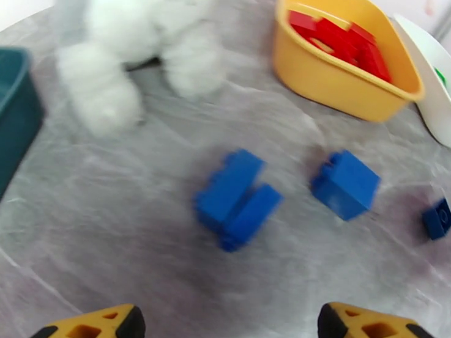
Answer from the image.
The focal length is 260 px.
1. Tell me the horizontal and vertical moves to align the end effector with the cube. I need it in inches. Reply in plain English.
Aligning the claw with the cube in the gripper frame takes 3.0 inches right and 0.5 inches up.
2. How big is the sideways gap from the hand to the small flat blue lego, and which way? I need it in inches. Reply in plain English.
To be in line with the small flat blue lego, the fingertips should slide 8.0 inches right.
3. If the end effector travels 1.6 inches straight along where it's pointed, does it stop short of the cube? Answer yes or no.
Yes
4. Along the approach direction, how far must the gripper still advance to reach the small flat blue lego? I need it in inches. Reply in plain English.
The along-axis distance from the fingertips to the small flat blue lego works out to 3.8 inches.
